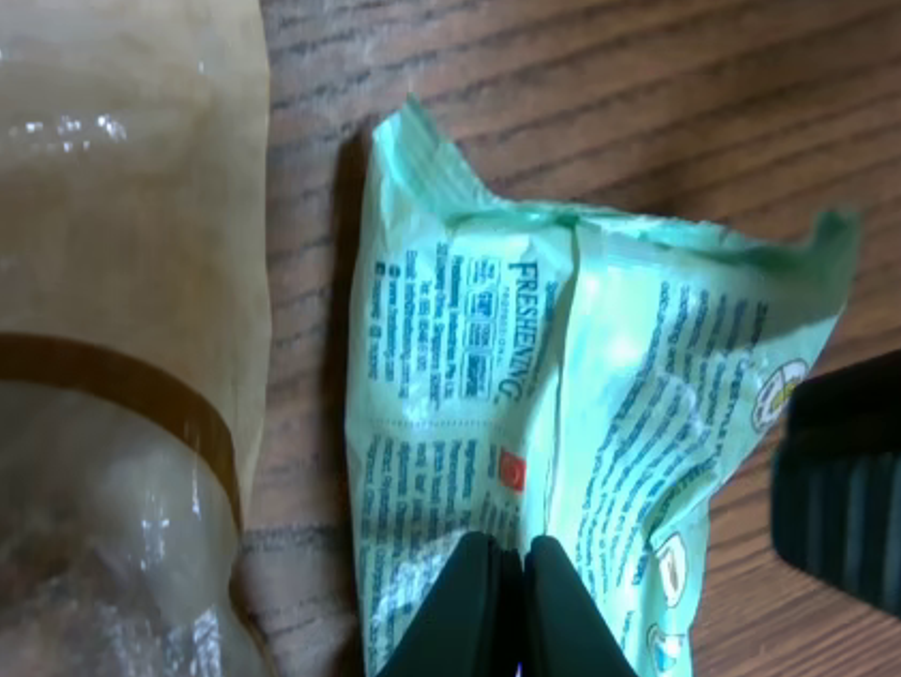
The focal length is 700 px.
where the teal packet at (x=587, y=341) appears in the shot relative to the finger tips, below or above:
above
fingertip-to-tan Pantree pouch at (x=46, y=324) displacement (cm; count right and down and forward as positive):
[-5.7, -3.4, 0.7]
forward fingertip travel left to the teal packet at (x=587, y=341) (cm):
1.1
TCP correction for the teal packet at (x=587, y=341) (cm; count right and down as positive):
[1.1, -3.0]
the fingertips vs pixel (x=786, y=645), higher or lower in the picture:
higher
